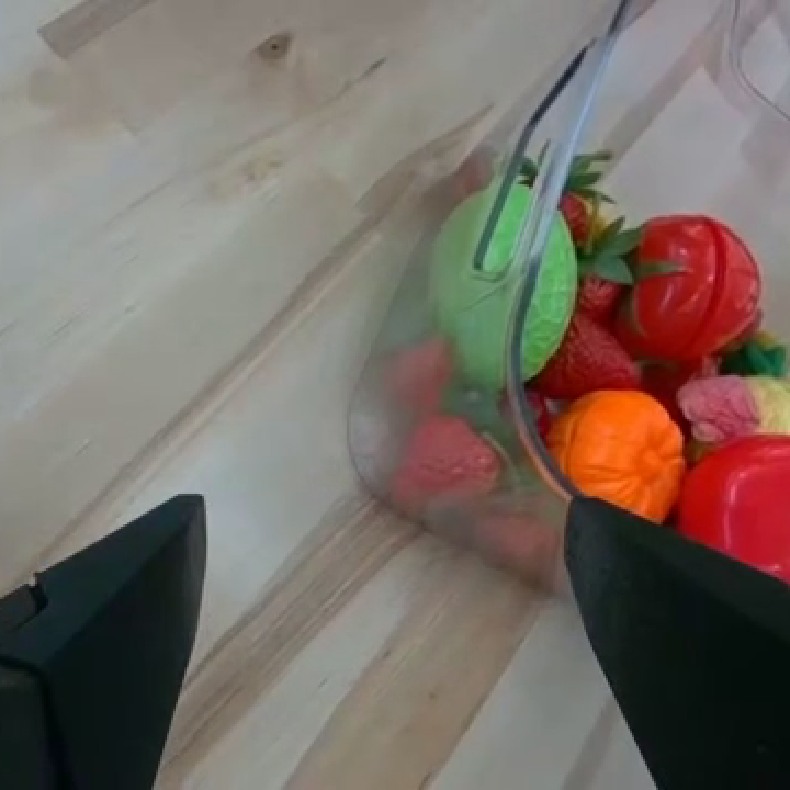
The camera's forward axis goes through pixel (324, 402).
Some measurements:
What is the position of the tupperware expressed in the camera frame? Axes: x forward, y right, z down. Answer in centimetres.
(34.5, 17.5, -15.0)
